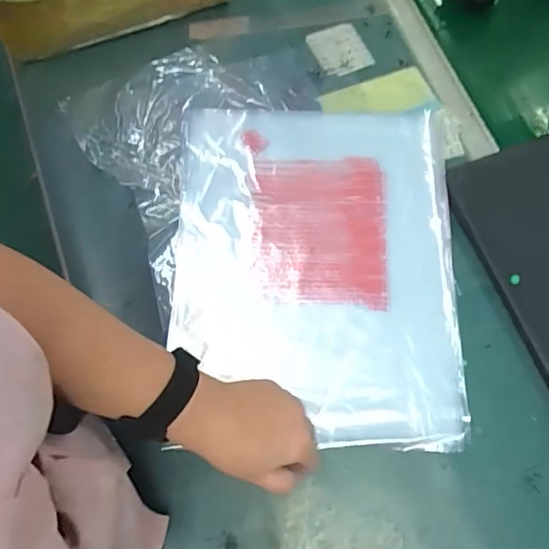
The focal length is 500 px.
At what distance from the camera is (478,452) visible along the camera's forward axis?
1.627 ft

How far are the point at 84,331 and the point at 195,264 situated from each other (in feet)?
0.733

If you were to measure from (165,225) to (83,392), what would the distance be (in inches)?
10.27

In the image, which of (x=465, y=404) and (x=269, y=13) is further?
(x=269, y=13)

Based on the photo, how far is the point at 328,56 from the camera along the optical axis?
67.1 centimetres

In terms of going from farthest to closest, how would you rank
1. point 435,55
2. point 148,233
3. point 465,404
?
point 435,55
point 148,233
point 465,404

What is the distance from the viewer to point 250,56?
672 millimetres

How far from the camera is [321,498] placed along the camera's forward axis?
1.631ft

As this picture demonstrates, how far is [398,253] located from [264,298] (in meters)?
0.164

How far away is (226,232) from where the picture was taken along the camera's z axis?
595 millimetres

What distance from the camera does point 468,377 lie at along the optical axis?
52.3 centimetres

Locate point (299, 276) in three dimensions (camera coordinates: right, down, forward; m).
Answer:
(0.031, 0.002, 0.574)

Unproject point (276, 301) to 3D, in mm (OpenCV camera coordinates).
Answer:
(6, 30, 570)

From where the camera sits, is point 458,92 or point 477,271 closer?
point 477,271

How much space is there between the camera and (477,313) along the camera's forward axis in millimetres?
544

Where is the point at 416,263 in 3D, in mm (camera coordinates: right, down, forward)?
(166, -13, 568)

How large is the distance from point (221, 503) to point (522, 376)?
337 millimetres

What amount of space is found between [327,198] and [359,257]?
83mm

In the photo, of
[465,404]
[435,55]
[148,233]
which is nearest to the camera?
[465,404]

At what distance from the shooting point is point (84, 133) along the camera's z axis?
2.080ft

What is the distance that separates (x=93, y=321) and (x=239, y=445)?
5.74 inches

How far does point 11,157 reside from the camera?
5.568ft

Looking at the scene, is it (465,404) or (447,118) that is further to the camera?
(447,118)
